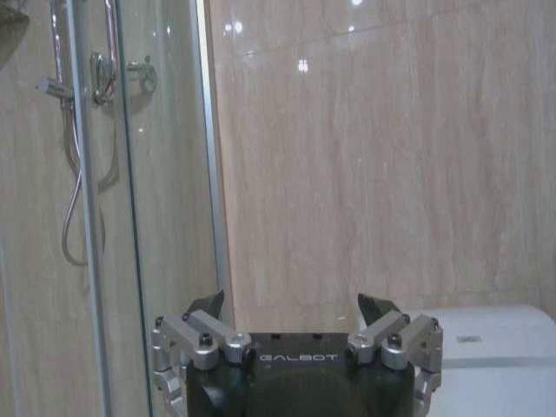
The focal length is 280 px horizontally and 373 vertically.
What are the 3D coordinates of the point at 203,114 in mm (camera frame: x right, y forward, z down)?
(-233, 848, -222)

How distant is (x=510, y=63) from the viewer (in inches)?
29.70

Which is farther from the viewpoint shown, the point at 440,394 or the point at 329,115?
the point at 329,115

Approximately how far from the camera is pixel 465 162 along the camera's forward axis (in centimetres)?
77.5

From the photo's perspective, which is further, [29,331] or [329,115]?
[29,331]

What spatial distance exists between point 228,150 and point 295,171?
21.3 centimetres

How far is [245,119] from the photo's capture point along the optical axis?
86.2 cm

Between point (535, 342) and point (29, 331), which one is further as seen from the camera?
point (29, 331)

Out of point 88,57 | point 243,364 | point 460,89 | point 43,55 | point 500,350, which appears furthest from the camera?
point 43,55

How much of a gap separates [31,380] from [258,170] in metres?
0.99

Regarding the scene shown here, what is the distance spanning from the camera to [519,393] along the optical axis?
17.95 inches

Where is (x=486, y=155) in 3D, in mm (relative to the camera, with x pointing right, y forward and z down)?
(560, 767, -117)

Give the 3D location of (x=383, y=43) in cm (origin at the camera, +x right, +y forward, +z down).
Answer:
(29.1, 79.9, -36.0)

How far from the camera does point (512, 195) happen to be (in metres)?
0.76

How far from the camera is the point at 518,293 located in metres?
0.76

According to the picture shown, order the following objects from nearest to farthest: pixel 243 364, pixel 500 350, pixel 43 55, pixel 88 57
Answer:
1. pixel 243 364
2. pixel 88 57
3. pixel 500 350
4. pixel 43 55

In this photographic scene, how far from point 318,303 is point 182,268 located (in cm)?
39.9

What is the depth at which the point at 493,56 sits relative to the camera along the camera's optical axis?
29.92 inches

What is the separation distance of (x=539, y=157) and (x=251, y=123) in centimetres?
79.2

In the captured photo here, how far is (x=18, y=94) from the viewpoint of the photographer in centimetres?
97.1

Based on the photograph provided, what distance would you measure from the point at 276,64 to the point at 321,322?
23.44 inches

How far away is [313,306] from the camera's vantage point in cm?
85.2

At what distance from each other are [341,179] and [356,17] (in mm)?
350
